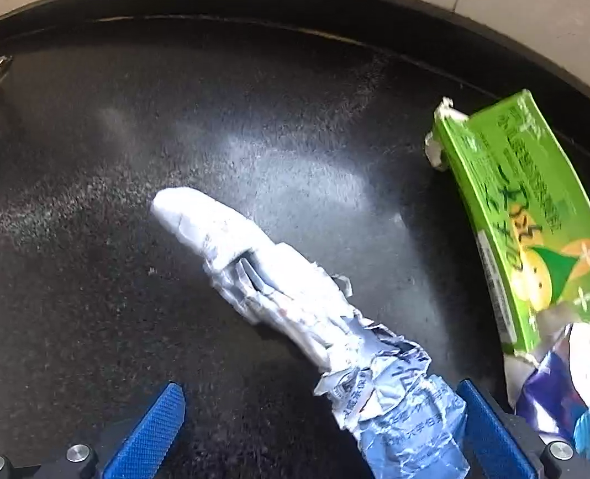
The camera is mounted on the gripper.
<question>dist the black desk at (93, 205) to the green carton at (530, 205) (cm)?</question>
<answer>16.7 centimetres.</answer>
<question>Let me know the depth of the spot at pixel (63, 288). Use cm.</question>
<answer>11.1 centimetres.</answer>
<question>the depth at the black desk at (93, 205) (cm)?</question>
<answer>12.7 centimetres.</answer>
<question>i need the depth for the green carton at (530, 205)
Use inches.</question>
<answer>3.6 inches.</answer>
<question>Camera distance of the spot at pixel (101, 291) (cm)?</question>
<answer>11.2 centimetres.</answer>
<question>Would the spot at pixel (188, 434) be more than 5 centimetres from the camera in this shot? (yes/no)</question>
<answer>Yes.</answer>
